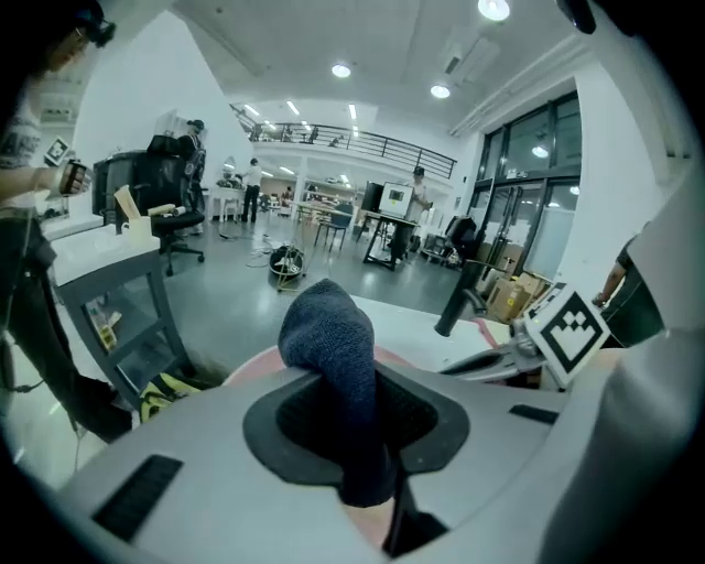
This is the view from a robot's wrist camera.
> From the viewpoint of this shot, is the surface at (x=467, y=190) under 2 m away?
No.
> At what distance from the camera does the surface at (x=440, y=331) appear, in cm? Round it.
I'd say 36 cm.
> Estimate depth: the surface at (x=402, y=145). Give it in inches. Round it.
192 in or so.
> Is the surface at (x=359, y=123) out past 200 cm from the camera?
Yes.
